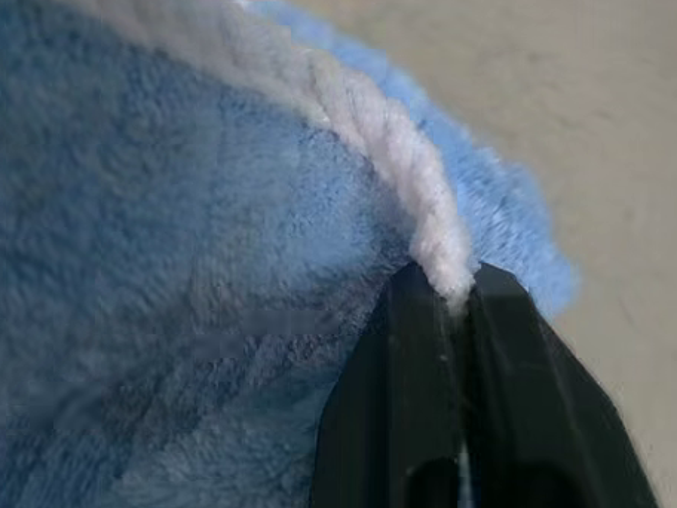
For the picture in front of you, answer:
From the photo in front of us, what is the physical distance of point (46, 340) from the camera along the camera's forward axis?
8.6 cm

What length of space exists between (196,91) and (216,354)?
40 millimetres

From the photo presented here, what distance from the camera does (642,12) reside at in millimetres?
222

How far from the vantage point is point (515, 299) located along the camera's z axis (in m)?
0.08

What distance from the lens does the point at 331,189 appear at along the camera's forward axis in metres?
0.10

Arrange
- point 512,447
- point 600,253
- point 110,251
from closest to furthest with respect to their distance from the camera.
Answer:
1. point 512,447
2. point 110,251
3. point 600,253

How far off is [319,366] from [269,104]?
4.3 centimetres

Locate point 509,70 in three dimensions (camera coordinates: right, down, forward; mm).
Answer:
(58, -63, 192)

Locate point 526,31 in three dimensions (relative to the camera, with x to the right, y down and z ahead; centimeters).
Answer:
(6.8, -8.0, 20.2)

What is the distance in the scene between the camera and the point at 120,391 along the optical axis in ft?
0.29

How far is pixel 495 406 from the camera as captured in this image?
0.215 ft

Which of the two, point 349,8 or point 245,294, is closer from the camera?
point 245,294

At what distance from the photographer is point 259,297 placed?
0.308 feet

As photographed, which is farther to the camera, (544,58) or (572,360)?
(544,58)

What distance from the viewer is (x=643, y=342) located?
0.16 metres

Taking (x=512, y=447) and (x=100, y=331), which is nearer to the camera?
(x=512, y=447)

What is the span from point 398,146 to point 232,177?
0.089 ft

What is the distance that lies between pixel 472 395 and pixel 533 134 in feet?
0.43

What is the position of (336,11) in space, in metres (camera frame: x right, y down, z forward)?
(-0.001, -0.079, 0.185)

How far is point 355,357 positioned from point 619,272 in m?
0.12

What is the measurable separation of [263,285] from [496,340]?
0.04 metres

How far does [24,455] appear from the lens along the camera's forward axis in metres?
0.09

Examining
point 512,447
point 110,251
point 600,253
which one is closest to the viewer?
point 512,447
